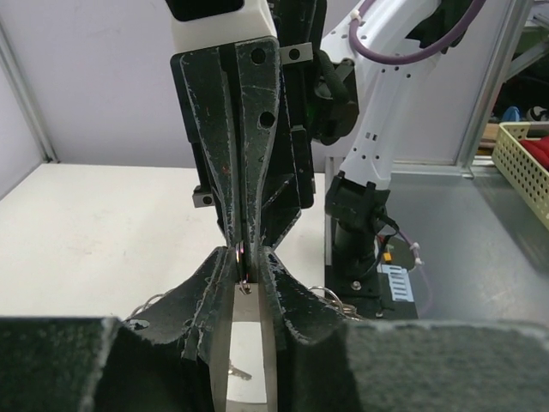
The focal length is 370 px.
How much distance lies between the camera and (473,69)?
0.68 meters

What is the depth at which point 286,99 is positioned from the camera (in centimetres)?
19.6

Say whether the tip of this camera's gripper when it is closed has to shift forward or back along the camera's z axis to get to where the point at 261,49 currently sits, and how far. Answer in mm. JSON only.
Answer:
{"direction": "forward", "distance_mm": 23}

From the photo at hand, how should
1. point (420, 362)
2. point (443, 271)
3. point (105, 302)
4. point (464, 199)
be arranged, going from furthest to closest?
point (464, 199)
point (443, 271)
point (105, 302)
point (420, 362)

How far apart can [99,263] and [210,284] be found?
0.56 meters

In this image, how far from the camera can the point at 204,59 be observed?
17.2 cm

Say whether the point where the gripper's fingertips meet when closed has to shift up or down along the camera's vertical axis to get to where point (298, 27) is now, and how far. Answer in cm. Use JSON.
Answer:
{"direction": "up", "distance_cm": 11.6}

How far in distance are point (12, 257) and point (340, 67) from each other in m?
0.60

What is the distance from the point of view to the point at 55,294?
1.742ft

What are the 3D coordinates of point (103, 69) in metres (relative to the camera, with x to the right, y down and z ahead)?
(-0.350, -0.277, 0.736)

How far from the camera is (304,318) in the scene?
0.08 meters

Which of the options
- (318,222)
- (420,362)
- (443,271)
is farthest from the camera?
(318,222)

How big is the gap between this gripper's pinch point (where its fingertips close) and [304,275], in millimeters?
432

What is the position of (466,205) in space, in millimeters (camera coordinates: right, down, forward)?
(349, -1, 702)

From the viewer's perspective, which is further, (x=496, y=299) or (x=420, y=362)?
(x=496, y=299)

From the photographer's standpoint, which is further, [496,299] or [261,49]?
[496,299]

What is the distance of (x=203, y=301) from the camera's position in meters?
0.09

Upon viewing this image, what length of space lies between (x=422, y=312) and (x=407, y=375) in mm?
542

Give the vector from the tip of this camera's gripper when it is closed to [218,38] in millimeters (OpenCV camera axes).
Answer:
(-15, -100, 27)

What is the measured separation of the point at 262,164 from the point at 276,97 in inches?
1.27

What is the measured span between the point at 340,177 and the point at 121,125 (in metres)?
0.54

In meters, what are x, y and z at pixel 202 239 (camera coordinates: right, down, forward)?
(-0.123, 0.058, 0.628)

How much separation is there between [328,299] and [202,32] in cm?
42.7

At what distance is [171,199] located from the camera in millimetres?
715

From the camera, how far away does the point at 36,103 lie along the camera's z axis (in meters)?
0.79

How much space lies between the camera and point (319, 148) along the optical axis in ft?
2.50

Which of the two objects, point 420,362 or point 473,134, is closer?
point 420,362
